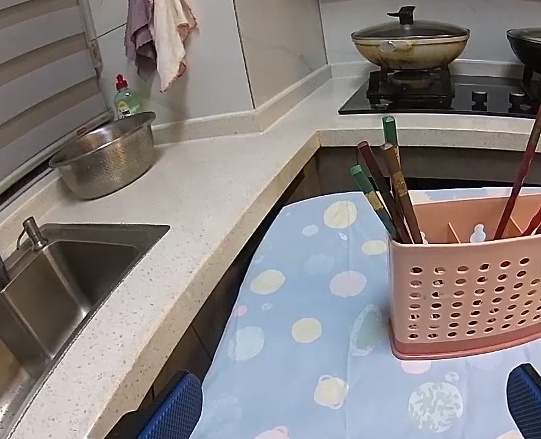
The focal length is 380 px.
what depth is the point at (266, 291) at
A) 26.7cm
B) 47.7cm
B
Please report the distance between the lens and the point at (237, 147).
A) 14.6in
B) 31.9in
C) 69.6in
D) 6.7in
B
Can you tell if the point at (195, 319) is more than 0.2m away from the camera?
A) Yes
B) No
A
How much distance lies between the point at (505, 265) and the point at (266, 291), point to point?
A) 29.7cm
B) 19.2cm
A
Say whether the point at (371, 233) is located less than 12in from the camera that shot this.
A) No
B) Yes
A
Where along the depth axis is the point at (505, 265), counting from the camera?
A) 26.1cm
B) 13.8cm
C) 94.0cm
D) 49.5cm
A
